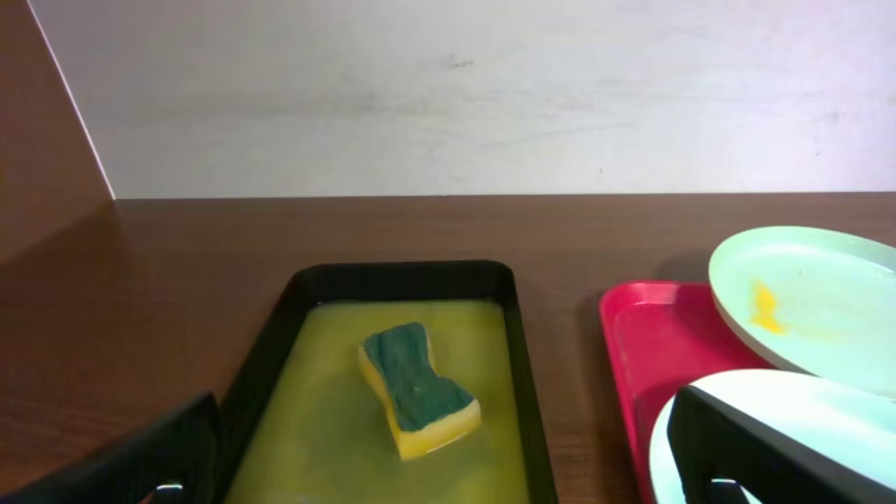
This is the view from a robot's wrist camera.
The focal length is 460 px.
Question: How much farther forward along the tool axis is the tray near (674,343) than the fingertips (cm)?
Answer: 21.5 cm

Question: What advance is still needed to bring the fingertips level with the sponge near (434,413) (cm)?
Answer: 13.0 cm

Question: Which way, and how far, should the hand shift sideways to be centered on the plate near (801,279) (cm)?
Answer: right by 30.6 cm

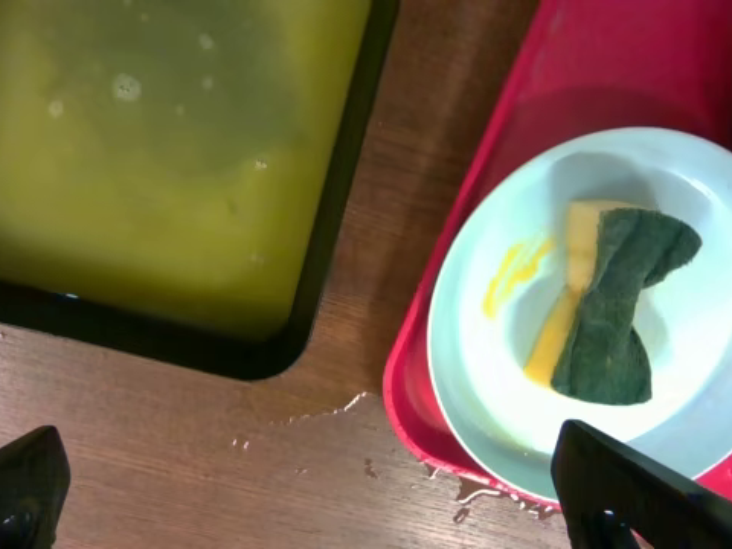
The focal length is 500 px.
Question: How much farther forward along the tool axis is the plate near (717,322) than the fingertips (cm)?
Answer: 15.1 cm

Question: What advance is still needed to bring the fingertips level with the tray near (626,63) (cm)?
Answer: 18.8 cm

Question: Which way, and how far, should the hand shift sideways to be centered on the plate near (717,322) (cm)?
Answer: right by 21.3 cm

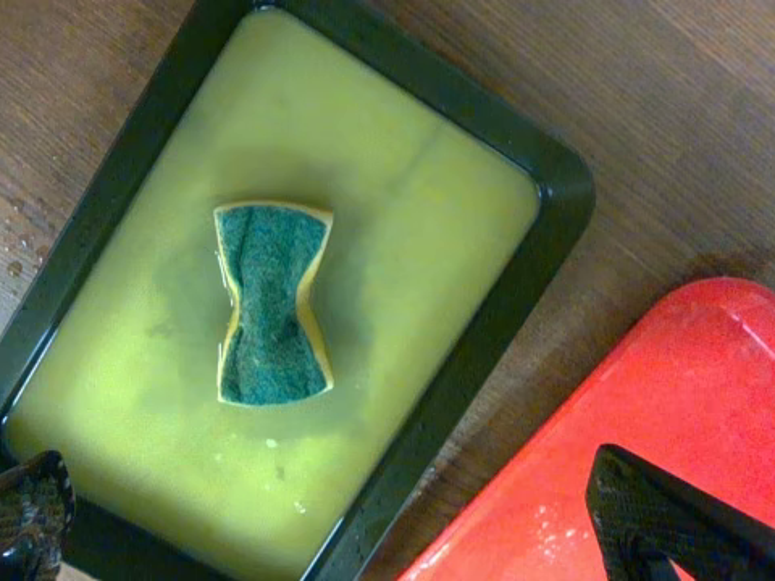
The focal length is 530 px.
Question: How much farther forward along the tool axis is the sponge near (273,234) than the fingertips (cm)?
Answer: 14.7 cm

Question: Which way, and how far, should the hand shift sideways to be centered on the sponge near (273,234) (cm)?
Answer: left by 2.6 cm

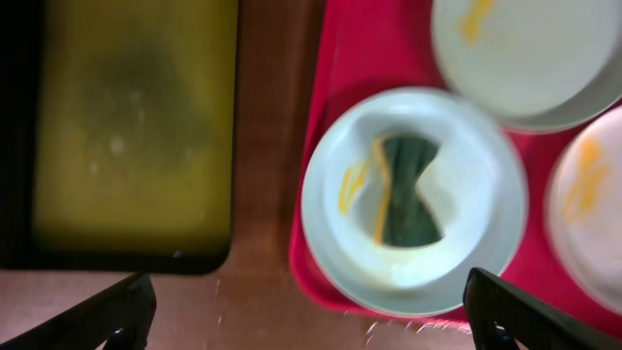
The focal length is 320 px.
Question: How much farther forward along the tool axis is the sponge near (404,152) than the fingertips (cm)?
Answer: 16.1 cm

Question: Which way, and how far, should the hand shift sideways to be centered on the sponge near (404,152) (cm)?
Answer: right by 7.3 cm

